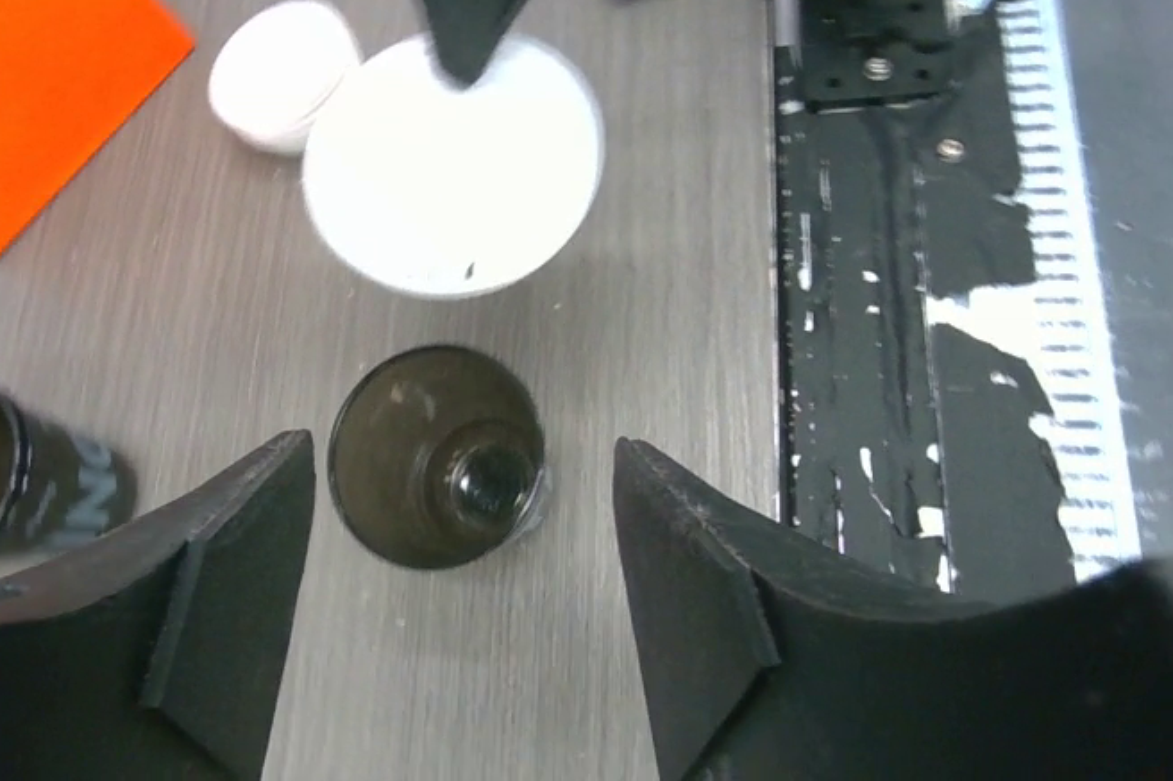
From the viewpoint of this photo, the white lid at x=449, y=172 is 10.2 inches away.
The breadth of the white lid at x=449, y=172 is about 3.6 inches.
